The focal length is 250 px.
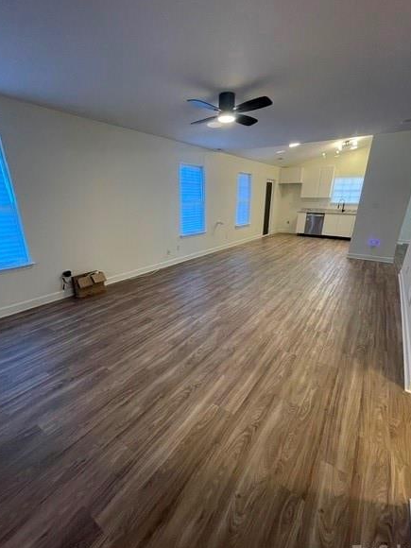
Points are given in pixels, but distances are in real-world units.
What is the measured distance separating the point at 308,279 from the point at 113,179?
3690mm

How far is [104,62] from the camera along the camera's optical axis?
2067 millimetres

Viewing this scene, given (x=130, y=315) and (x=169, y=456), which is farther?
(x=130, y=315)

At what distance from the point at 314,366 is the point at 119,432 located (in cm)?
165

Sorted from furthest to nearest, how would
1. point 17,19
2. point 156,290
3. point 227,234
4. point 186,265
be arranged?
point 227,234, point 186,265, point 156,290, point 17,19

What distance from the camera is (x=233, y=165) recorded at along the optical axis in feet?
21.8

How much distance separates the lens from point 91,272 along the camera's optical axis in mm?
3760

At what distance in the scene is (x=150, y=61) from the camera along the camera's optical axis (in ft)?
6.81

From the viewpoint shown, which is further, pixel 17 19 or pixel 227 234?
pixel 227 234

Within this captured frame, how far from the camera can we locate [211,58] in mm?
2048

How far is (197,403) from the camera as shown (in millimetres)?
1737

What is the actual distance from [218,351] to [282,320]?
3.36ft

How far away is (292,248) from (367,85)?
4.61m

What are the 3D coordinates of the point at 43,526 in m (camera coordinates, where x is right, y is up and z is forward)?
(-0.73, -1.14, 1.04)

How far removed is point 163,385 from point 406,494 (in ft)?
4.99

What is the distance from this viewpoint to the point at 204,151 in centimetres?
561

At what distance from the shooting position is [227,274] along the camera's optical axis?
4.72 m

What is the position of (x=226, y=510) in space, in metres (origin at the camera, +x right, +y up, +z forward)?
(0.10, -1.13, 1.12)

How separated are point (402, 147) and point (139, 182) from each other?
5.16 meters

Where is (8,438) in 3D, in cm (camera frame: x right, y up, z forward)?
(-122, -102, 144)

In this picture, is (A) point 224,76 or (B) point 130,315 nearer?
(A) point 224,76

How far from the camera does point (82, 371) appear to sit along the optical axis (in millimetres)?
2038

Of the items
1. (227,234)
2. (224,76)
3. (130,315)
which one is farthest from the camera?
(227,234)
